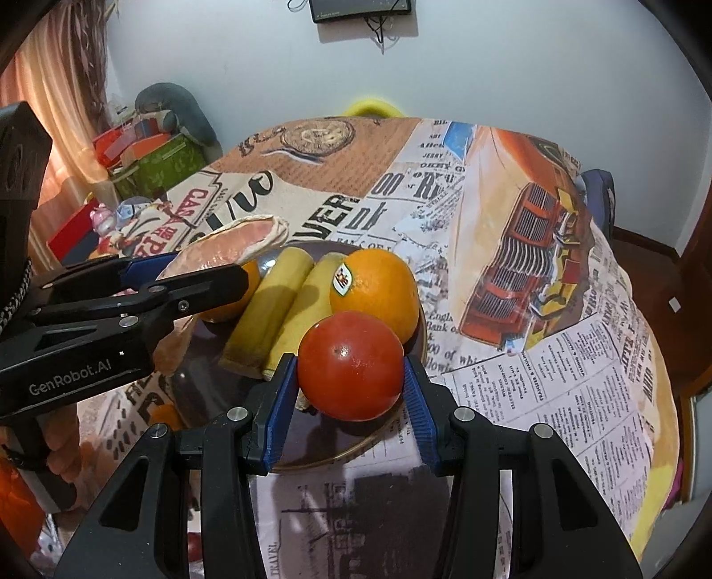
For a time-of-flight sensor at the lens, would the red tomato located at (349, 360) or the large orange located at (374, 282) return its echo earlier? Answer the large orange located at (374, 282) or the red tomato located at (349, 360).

the red tomato

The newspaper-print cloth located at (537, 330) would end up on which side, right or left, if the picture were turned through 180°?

left

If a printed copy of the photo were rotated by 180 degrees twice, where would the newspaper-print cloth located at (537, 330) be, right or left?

right

